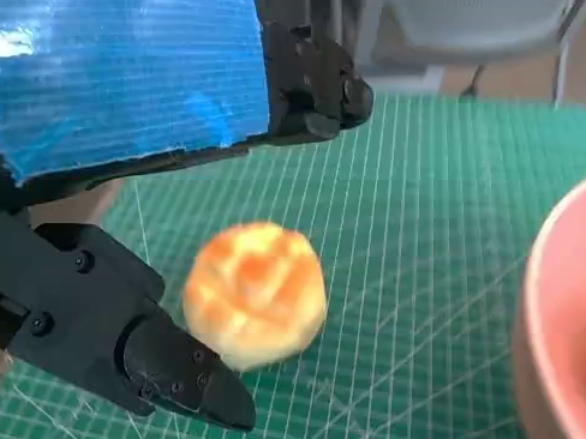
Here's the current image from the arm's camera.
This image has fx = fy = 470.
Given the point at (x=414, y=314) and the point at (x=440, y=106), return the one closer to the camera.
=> It's the point at (x=414, y=314).
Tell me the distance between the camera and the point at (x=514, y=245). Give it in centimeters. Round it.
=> About 31 centimetres from the camera.
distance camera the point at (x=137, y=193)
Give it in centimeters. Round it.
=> Looks like 34 centimetres.
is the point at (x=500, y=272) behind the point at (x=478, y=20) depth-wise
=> Nope
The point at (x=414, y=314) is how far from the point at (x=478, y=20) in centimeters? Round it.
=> About 80 centimetres apart.
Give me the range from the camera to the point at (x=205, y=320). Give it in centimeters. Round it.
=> Estimated at 23 centimetres.
